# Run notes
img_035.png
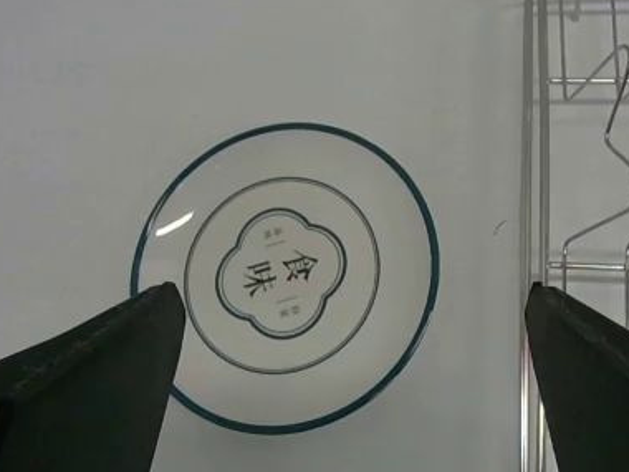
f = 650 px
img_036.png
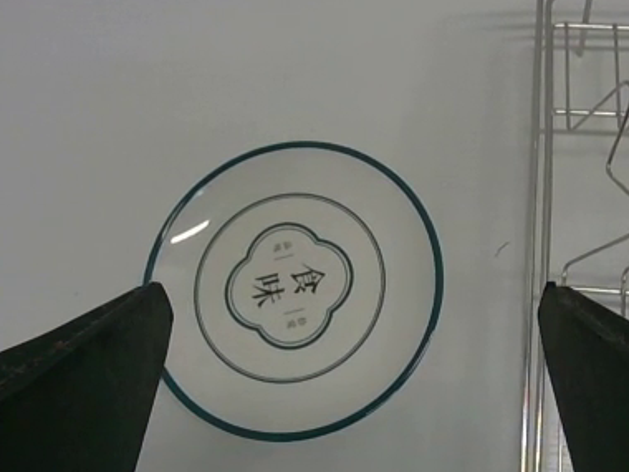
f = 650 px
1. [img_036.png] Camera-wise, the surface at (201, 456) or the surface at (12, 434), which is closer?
surface at (12, 434)
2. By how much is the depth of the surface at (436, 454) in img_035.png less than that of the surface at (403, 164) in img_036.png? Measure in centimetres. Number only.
7.7
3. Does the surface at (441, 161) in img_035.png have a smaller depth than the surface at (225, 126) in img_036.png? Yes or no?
Yes.
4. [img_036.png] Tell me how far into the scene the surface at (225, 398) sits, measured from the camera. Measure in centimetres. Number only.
38.7
